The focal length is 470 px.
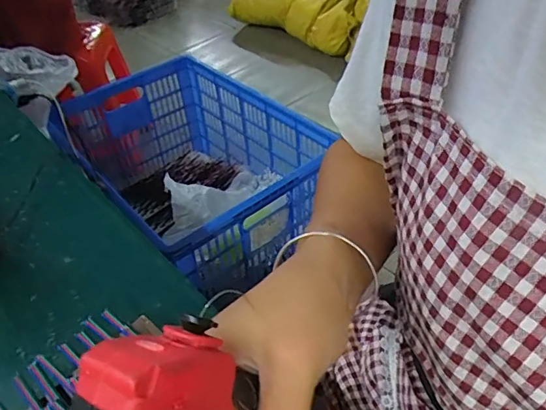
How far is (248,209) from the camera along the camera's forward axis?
0.899 meters

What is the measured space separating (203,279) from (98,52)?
885 millimetres

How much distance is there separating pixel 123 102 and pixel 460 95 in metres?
1.262

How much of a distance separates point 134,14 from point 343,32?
1.077 meters

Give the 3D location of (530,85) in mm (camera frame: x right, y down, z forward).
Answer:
(104, -48, 190)

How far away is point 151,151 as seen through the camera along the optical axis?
149.1 cm

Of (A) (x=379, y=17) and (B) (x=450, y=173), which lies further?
(A) (x=379, y=17)

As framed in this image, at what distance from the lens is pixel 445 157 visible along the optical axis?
22.6cm

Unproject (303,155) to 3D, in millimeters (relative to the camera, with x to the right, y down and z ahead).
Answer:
(74, -121, 1143)

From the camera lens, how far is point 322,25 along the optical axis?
2017 millimetres

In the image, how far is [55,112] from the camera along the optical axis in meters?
1.140

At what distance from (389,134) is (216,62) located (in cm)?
202.2

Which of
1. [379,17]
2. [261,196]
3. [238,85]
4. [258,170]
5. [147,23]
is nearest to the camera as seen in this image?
[379,17]

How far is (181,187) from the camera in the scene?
1051 millimetres

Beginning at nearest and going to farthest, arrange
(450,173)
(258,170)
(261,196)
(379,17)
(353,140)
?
(450,173), (379,17), (353,140), (261,196), (258,170)

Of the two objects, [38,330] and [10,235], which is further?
[10,235]

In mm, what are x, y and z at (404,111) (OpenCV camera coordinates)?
(67, -47, 240)

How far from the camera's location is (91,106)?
126.1 centimetres

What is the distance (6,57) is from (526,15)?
1.064 metres

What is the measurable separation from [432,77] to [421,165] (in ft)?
0.148

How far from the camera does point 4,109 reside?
0.629 m

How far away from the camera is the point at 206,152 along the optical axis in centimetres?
153.8
